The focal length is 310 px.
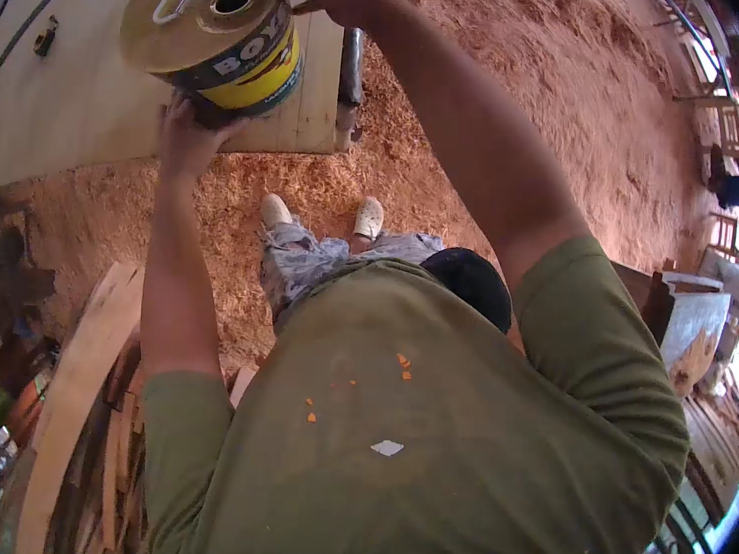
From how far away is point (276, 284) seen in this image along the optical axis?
1.893 feet

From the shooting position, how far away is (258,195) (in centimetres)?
120.7

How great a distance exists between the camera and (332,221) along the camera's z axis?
1277 mm

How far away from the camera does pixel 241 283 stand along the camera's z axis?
4.289 ft

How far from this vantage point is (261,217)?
1232 mm

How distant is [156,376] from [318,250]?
485 mm

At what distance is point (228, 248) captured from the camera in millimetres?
1258

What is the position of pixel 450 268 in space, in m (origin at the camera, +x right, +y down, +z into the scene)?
(0.138, -0.013, 0.506)

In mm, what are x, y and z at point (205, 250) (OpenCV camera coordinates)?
(-739, -119, 1239)

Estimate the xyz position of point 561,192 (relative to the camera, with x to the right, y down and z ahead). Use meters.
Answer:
(0.150, -0.063, 0.196)

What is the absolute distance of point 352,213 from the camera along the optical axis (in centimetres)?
127.0

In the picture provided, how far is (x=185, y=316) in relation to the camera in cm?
27.4

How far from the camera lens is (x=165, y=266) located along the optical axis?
28.4 centimetres
